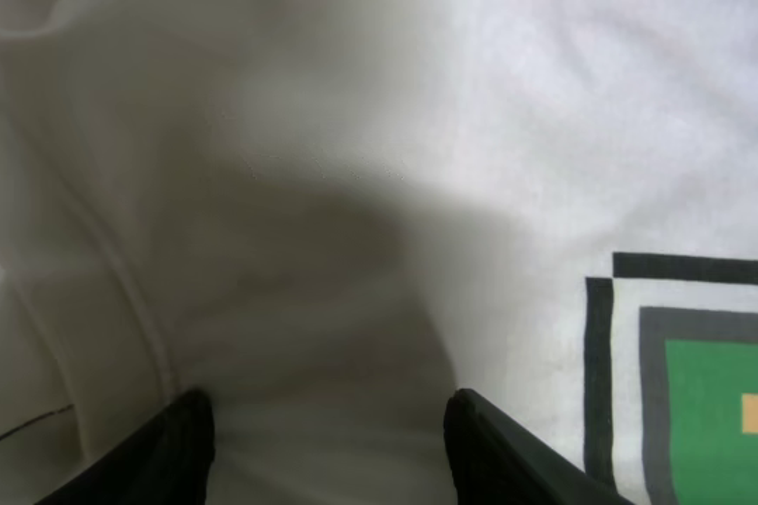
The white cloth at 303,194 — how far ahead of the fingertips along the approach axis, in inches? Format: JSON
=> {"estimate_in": 0.9}
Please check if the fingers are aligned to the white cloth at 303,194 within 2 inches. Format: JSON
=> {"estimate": true}
